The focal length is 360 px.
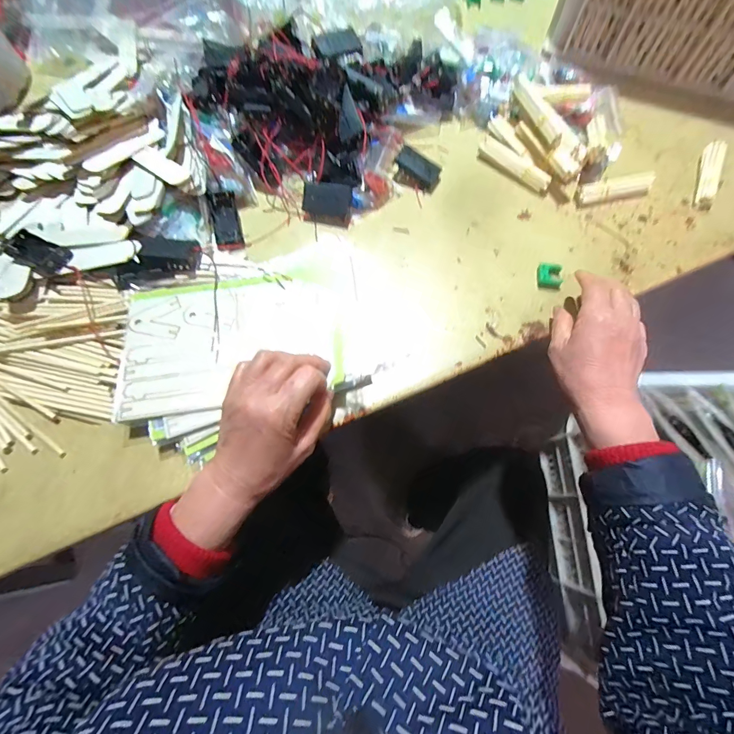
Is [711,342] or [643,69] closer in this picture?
[643,69]

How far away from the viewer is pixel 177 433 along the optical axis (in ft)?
1.07

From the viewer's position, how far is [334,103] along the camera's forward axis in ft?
1.35

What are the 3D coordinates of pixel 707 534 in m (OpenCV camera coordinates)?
(0.233, 0.114, 0.245)

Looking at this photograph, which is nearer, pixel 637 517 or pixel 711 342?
pixel 637 517

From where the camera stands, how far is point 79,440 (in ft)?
1.12

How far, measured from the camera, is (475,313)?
39.5cm

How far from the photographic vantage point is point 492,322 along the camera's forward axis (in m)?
0.39

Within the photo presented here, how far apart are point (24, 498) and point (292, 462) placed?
0.805 ft

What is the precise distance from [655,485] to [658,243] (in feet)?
1.05

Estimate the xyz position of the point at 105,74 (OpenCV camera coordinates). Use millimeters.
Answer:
(-392, -438, 537)

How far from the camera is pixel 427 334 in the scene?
1.256 ft

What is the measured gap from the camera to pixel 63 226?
0.40 m

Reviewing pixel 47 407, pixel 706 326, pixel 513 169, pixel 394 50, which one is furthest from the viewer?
pixel 706 326

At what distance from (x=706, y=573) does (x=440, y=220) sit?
400 millimetres

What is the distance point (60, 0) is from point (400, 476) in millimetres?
1053

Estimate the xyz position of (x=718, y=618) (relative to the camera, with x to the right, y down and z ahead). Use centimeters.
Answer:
(22.3, 15.9, 22.8)

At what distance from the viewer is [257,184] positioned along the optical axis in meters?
0.45

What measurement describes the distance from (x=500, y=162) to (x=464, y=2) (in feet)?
1.24

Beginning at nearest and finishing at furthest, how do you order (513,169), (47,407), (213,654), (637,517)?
(213,654) → (637,517) → (47,407) → (513,169)

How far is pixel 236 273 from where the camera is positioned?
1.272 feet

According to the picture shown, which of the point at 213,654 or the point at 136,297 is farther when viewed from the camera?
the point at 136,297

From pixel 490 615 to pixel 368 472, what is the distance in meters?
0.50
